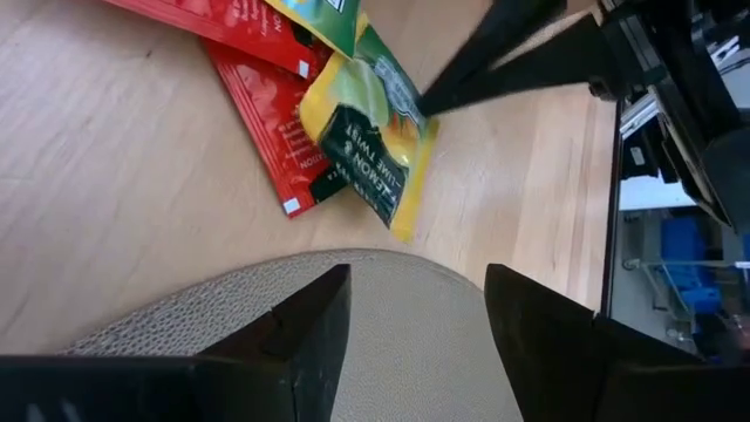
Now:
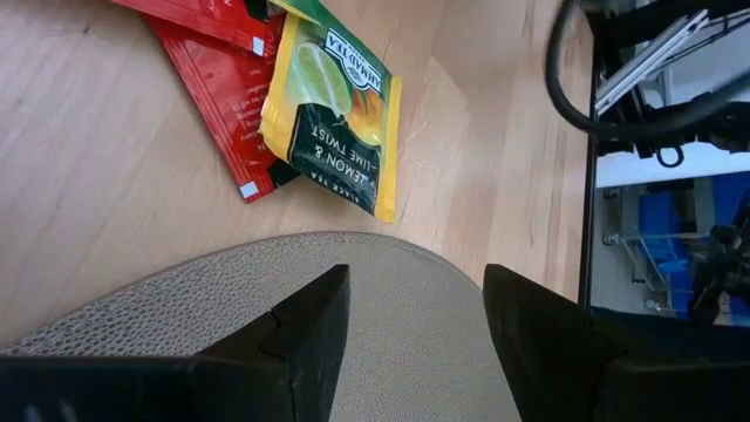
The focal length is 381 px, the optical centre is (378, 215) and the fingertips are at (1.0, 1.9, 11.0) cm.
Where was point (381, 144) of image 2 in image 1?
[409, 168]
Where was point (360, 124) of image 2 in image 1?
[392, 141]
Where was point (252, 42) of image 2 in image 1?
[298, 65]
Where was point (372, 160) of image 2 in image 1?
[398, 177]
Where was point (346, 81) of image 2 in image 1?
[387, 100]
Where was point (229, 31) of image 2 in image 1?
[277, 54]
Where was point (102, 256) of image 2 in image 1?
[151, 266]
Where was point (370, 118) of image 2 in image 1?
[404, 140]
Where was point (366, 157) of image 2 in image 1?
[392, 172]
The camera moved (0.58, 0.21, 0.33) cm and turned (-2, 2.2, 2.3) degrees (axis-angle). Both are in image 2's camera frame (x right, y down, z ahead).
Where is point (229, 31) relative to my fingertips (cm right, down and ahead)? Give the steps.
Match in image 1: (277, 54)
Lens distortion: small
With the camera's turn undone = (277, 54) rotated by (2, -2.2, -2.3) degrees = (253, 41)
Shift in x = 253 - 229 = 24 px
Pixels from centre = 253 - 378 = -125 px
Depth = (focal length · move right - pixels from centre · move ahead) / shift = (381 · 0.58 - (-125) · 0.33) / 24 = (220.98 - (-41.25)) / 24 = 262.23 / 24 = 10.9 cm
Right of the camera = (x - centre x) · depth / focal length = (229 - 378) · 10.9 / 381 = -4.3 cm
Down from the camera = (y - centre y) · depth / focal length = (31 - 215) · 10.9 / 381 = -5.3 cm
Offset = (right, down, depth) - fingertips = (-4.3, -5.3, 10.9) - (1.0, 1.9, 11.0) = (-5.3, -7.2, -0.1) cm
Would the fingertips close on that exact spot? no
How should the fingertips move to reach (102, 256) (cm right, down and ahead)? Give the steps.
Match in image 1: (151, 266)
Lens distortion: small
With the camera's turn undone = (151, 266) rotated by (2, -2.2, -2.3) degrees = (134, 263)
Shift in x = 134 - 102 = 32 px
Pixels from centre = 134 - 378 = -244 px
Depth = (focal length · move right - pixels from centre · move ahead) / shift = (381 · 0.58 - (-244) · 0.33) / 32 = (220.98 - (-80.52)) / 32 = 301.5 / 32 = 9.4 cm
Right of the camera = (x - centre x) · depth / focal length = (102 - 378) · 9.4 / 381 = -6.8 cm
Down from the camera = (y - centre y) · depth / focal length = (256 - 215) · 9.4 / 381 = 1.0 cm
Offset = (right, down, depth) - fingertips = (-6.8, 1.0, 9.4) - (1.0, 1.9, 11.0) = (-7.8, -0.9, -1.6) cm
Would the fingertips close on that exact spot? no
